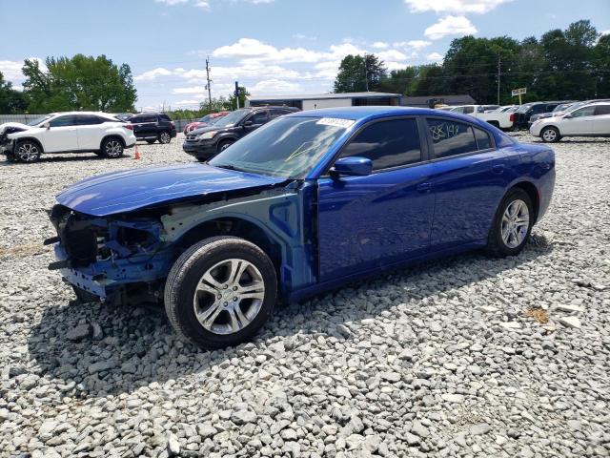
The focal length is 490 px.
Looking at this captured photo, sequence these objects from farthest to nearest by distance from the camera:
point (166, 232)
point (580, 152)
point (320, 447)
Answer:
point (580, 152) > point (166, 232) > point (320, 447)

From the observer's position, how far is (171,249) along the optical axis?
11.1 feet

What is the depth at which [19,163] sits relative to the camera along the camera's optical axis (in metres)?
15.9

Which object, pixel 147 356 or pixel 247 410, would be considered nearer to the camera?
pixel 247 410

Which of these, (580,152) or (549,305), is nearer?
(549,305)

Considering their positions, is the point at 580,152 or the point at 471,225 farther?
the point at 580,152

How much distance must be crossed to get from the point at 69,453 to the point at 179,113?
81634mm

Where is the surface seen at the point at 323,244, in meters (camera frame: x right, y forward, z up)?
(0.14, 3.67, -0.12)

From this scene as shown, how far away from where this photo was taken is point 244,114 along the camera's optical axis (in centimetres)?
1495

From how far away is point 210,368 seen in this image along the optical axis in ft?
10.3

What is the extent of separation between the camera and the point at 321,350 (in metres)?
3.34

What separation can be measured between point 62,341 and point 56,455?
1.29 metres

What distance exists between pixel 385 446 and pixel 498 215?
3.22 metres

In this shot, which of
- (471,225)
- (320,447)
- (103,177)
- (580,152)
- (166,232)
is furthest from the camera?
(580,152)

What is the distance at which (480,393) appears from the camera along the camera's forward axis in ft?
9.34

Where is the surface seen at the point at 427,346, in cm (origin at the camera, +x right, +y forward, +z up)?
(84, 338, -81)

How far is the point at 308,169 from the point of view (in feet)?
12.2

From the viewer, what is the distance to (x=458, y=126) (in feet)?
15.6

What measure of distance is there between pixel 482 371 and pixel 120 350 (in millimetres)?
2409

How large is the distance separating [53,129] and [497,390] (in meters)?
17.0

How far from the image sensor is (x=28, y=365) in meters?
3.23

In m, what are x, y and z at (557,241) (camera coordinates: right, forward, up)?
(2.95, 5.77, -0.15)

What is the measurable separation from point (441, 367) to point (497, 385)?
0.34m
